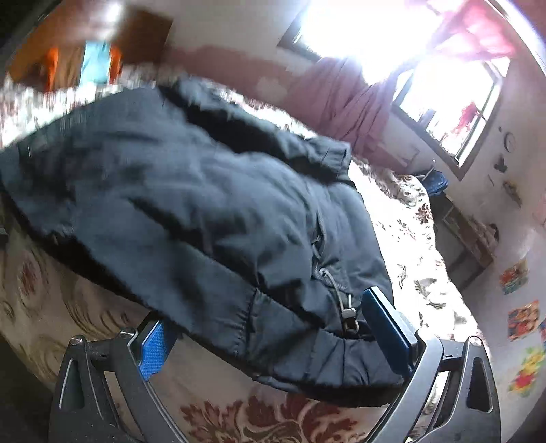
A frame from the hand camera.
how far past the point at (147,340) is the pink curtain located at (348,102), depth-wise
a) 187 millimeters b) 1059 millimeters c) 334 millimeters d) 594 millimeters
b
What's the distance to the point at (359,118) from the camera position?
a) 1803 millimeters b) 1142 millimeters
b
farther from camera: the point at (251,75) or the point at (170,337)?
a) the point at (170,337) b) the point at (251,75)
b
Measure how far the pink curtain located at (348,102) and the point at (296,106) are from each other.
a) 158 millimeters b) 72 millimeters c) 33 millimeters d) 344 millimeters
d
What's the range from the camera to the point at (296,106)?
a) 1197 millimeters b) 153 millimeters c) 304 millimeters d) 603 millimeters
a
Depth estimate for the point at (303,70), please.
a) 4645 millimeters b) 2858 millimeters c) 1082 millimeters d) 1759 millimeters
c
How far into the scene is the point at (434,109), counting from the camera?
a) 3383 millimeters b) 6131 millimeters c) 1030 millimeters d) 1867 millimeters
c
